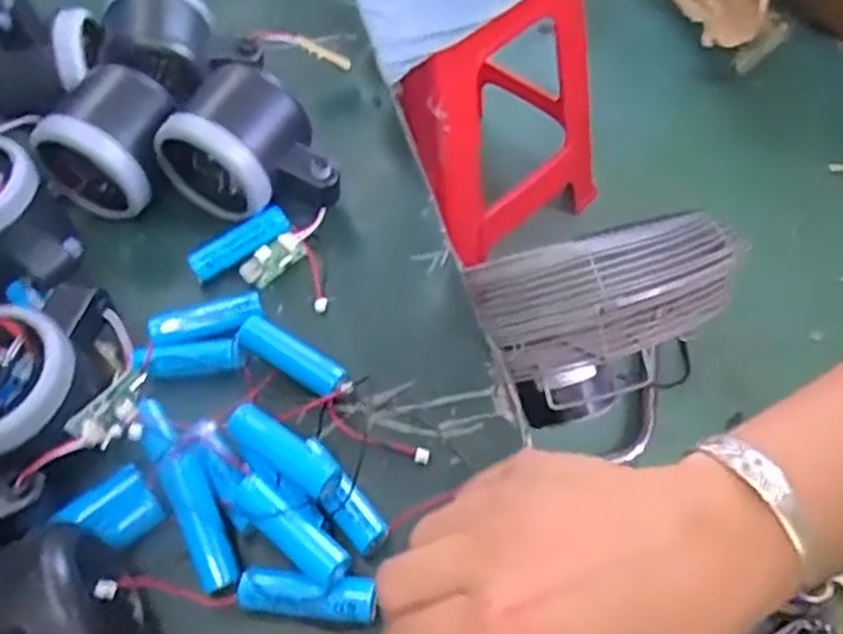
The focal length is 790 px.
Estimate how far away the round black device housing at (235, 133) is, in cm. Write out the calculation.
Opposite edges: (205, 77), (333, 204)
Actual size ≈ 8.6 cm
Apparent size = √((333 - 205)² + (204 - 77)²) = 180 px
Depth = focal length · actual size / apparent size = 790 · 8.6 / 180 = 37.7 cm
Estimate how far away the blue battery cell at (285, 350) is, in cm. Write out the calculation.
Opposite edges: (242, 324), (339, 386)
Actual size ≈ 4.9 cm
Apparent size = √((339 - 242)² + (386 - 324)²) = 115 px
Depth = focal length · actual size / apparent size = 790 · 4.9 / 115 = 33.7 cm
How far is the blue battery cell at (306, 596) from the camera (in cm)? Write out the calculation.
Opposite edges: (236, 590), (376, 602)
Actual size ≈ 5.0 cm
Apparent size = √((376 - 236)² + (602 - 590)²) = 141 px
Depth = focal length · actual size / apparent size = 790 · 5.0 / 141 = 28.0 cm
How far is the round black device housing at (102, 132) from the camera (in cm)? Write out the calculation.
Opposite edges: (64, 194), (168, 92)
Actual size ≈ 7.2 cm
Apparent size = √((168 - 64)² + (194 - 92)²) = 146 px
Depth = focal length · actual size / apparent size = 790 · 7.2 / 146 = 39.0 cm
